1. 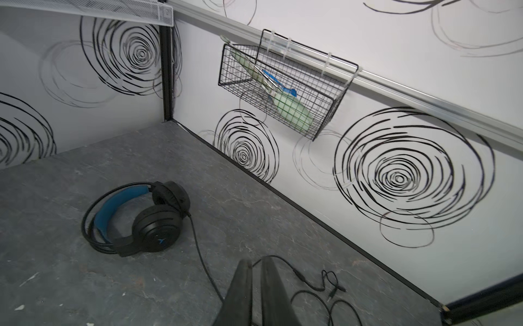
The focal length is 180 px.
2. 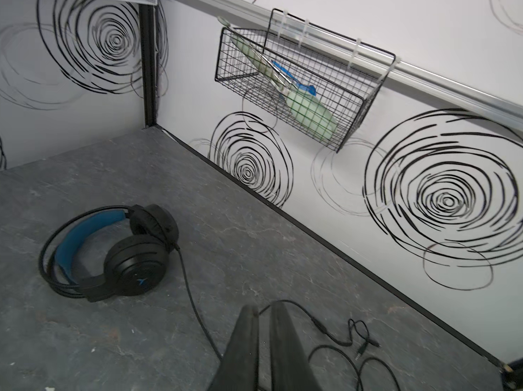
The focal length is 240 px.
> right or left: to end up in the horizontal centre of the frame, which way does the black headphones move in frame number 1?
Right
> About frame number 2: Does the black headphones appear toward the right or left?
Left
